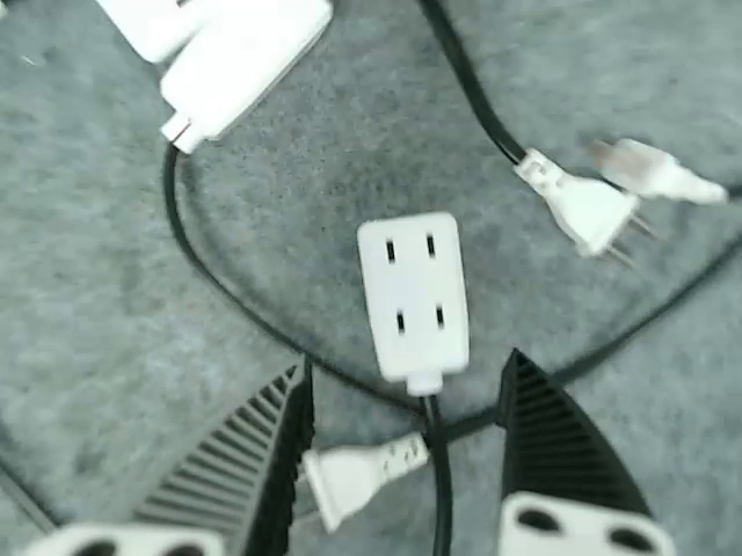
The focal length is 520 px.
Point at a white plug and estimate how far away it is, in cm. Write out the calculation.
Location: (346, 475)
Endpoints: (315, 493), (427, 452)
Apparent span = √((427 - 315)² + (493 - 452)²) = 119 px
True span ≈ 3.9 cm
Depth = focal length × true span / apparent span = 520 × 3.9 / 119 = 17.0 cm
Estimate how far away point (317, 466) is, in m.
0.165
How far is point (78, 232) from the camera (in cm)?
16.4
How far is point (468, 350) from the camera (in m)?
0.179
